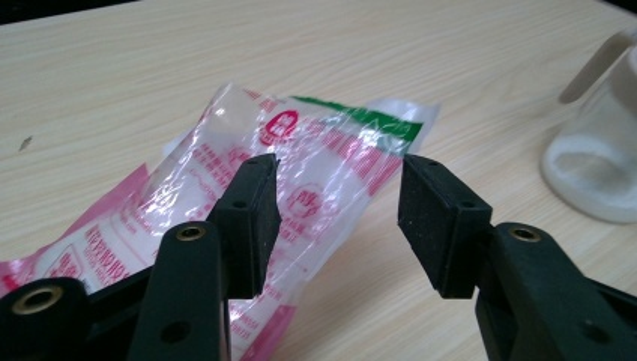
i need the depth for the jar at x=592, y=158 That's 8.2 in.
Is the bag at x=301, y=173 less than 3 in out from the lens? No
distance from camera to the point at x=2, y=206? I'd say 8.6 in.
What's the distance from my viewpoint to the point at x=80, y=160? 9.7 in from the camera.
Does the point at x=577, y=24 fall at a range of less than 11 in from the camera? No
